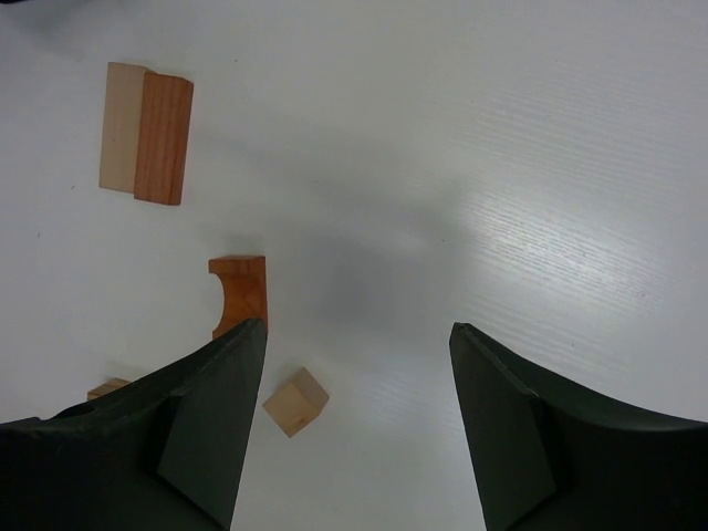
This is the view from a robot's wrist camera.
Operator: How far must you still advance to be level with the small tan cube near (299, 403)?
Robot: ~0.045 m.
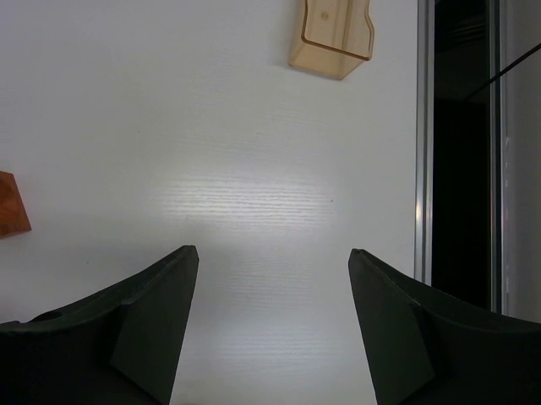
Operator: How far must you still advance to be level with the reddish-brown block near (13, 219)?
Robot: ~0.117 m.
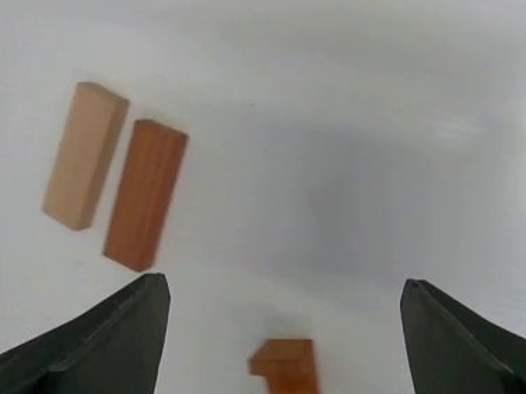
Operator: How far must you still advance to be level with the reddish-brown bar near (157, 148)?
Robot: ~0.154 m.
